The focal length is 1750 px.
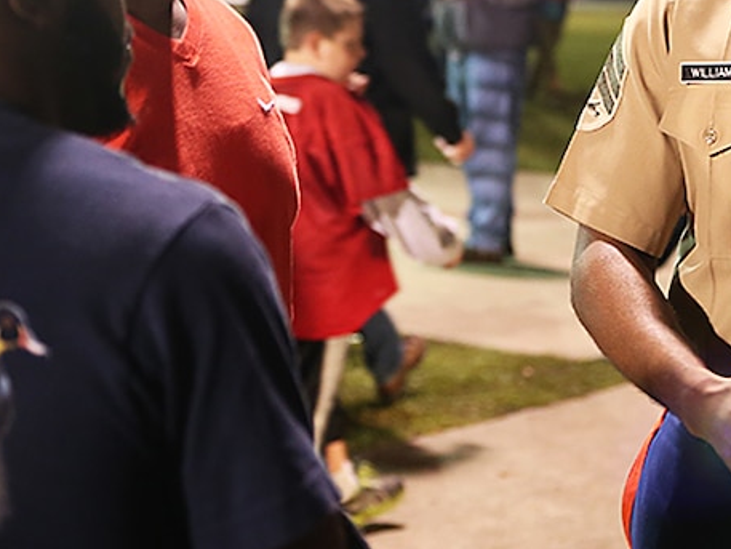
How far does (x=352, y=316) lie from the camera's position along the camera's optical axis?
6392mm

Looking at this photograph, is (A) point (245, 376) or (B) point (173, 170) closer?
(A) point (245, 376)

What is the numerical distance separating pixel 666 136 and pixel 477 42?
8.40 m

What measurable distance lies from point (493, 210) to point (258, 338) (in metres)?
9.58

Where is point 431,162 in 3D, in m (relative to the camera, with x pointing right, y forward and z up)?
(0.59, 15.64, 1.00)

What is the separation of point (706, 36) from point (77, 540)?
4.88ft

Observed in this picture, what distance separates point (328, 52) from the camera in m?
6.42

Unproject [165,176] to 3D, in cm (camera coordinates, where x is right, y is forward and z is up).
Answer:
(-17, 148, 8)

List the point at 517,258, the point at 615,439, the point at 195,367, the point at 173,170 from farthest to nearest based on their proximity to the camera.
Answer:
the point at 517,258 → the point at 615,439 → the point at 173,170 → the point at 195,367

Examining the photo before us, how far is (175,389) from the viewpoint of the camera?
4.73ft

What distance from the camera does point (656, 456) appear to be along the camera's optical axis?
2636 mm

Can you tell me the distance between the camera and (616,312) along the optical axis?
254 cm

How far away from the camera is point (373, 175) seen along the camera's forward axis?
6426 millimetres

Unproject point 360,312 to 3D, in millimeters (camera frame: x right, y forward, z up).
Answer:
(-17, 6414, -139)

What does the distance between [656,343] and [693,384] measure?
0.47 ft

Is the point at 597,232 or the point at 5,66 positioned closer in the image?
the point at 5,66

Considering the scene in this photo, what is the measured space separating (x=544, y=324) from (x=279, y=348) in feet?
25.9

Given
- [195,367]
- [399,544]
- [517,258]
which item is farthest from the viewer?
[517,258]

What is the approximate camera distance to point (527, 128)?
18053mm

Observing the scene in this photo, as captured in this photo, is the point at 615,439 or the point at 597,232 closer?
the point at 597,232

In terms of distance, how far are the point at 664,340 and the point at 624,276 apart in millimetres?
172

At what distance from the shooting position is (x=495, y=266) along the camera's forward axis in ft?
36.0

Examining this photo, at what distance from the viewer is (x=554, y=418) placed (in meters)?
7.51
